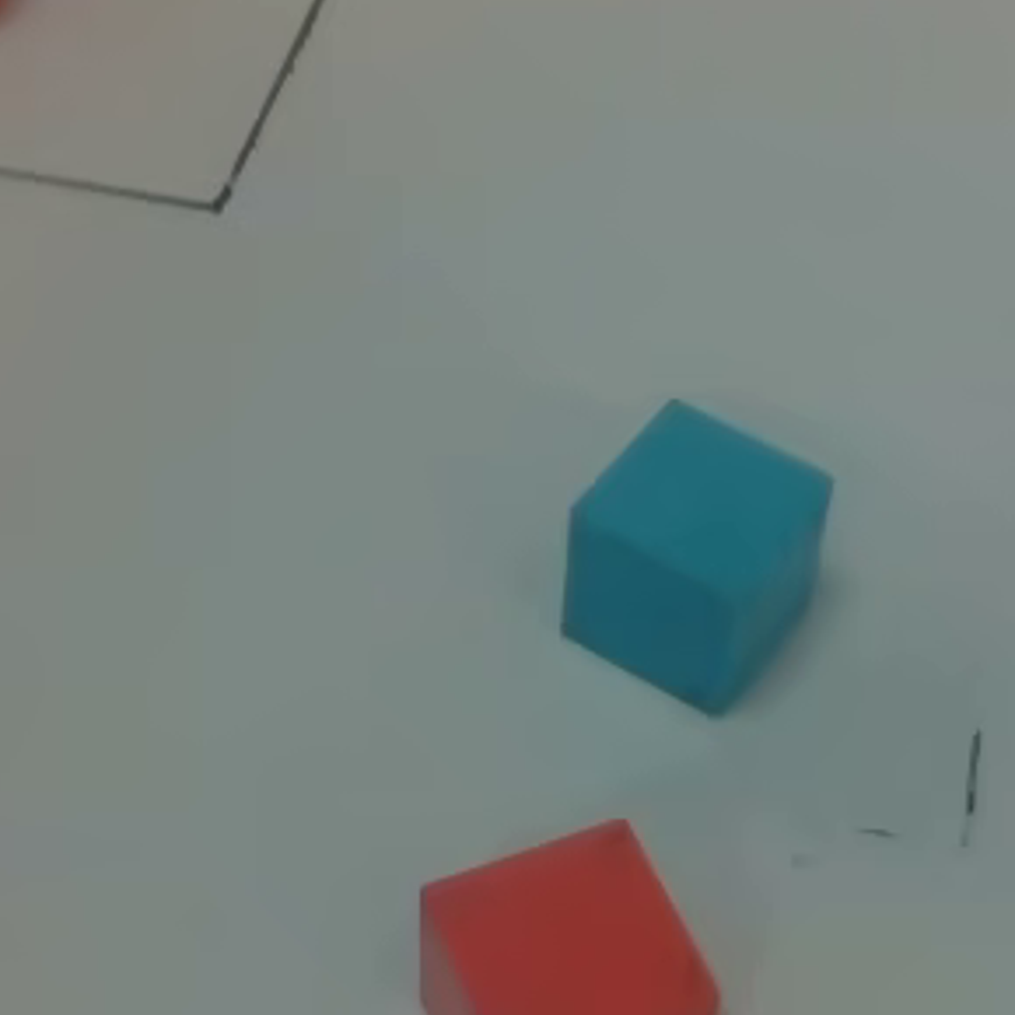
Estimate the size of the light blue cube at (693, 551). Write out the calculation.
Actual size ~ 5.3 cm
Endpoints: (629, 669), (755, 439)
Apparent size = sqrt((755 - 629)**2 + (669 - 439)**2) = 262 px
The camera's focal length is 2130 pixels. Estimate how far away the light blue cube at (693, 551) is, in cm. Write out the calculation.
Distance = focal length * actual size / apparent size = 2130 * 5.3 / 262 = 43.1 cm
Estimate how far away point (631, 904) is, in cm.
36.4
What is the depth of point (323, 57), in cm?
56.4
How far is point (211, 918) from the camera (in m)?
0.398
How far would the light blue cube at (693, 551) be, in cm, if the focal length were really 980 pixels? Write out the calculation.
Distance = focal length * actual size / apparent size = 980 * 5.3 / 262 = 19.8 cm
